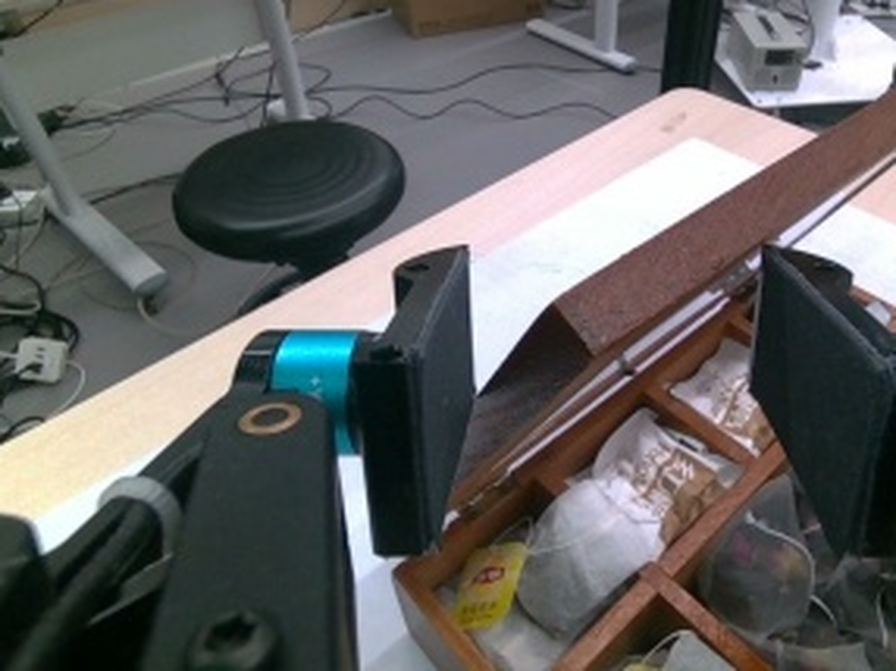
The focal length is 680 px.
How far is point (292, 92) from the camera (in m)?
1.728
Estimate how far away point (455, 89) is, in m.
2.152
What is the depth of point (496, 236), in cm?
48.8
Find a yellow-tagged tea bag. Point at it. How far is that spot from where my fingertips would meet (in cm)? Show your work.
Where the fingertips would meet: at (616, 332), depth ≈ 11.2 cm
Yellow-tagged tea bag: at (487, 584), depth ≈ 23.7 cm
Forward = object depth - fingertip depth = 23.7 - 11.2 = 12.5 cm
Right of the fingertips ≈ -3.3 cm
Down from the fingertips ≈ 9.6 cm
Distance = √(forward² + right² + down²) = √(12.5² + (-3.3)² + 9.6²) = 16.1 cm
